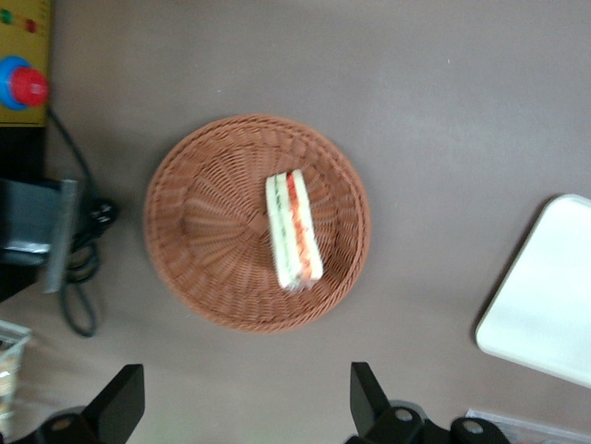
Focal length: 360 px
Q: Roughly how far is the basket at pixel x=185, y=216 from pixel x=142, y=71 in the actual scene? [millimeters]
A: around 194 millimeters
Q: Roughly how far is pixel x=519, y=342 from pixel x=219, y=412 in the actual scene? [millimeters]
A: around 501 millimeters
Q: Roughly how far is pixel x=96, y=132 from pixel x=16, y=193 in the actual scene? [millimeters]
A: around 121 millimeters
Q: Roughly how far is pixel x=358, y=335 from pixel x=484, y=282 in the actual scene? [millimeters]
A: around 206 millimeters
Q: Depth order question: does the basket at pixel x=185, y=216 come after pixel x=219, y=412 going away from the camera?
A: no
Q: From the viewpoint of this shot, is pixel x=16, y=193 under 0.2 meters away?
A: no
